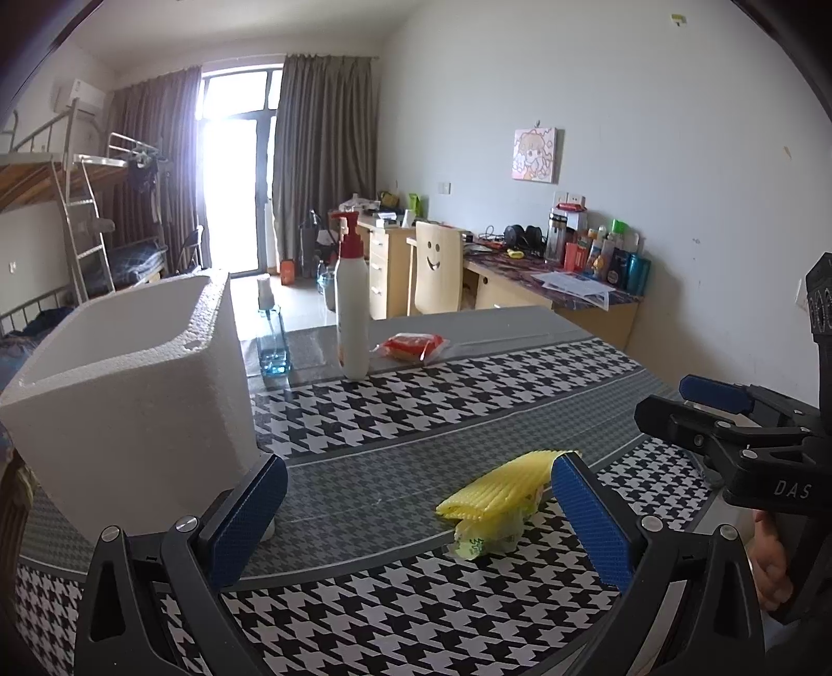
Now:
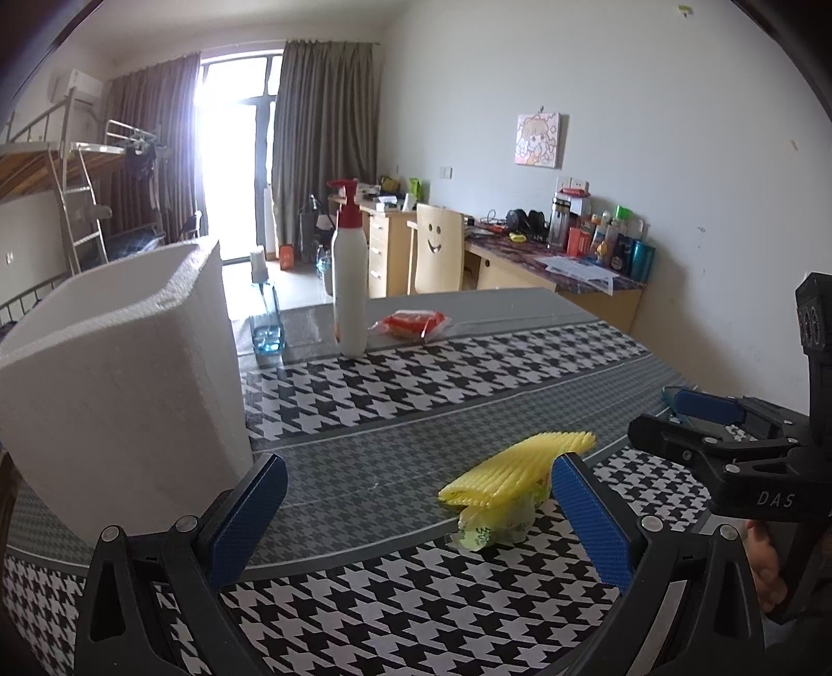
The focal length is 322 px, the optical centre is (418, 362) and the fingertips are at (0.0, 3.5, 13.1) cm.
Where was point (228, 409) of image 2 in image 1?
[243, 433]
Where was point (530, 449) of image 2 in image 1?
[520, 467]
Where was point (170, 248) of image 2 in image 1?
[183, 279]
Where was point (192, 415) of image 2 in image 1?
[217, 443]
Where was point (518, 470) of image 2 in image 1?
[507, 487]
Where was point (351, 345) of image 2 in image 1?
[354, 368]
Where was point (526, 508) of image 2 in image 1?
[515, 521]
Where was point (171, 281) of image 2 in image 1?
[192, 321]
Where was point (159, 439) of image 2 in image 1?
[185, 462]
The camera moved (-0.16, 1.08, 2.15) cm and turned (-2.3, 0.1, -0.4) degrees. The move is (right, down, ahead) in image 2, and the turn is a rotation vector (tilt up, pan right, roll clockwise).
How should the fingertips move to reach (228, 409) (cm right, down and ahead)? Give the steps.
Match in image 1: (243, 433)
Lens distortion: too large to triangulate
Estimated depth ≈ 16.5 cm
Right of the camera ≈ -11.3 cm
Down from the camera ≈ 2.8 cm
From the fingertips = (right, down, depth) - fingertips = (-11.3, 2.8, 16.5) - (0.0, 3.5, 13.1) = (-11.3, -0.7, 3.4) cm
Is that point where the fingertips would close? no
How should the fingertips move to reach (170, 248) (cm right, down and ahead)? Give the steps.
Match in image 1: (183, 279)
Lens distortion: too large to triangulate
Estimated depth ≈ 19.3 cm
Right of the camera ≈ -20.3 cm
Down from the camera ≈ -9.3 cm
From the fingertips = (right, down, depth) - fingertips = (-20.3, -9.3, 19.3) - (0.0, 3.5, 13.1) = (-20.3, -12.8, 6.2) cm
Is that point where the fingertips would close? no
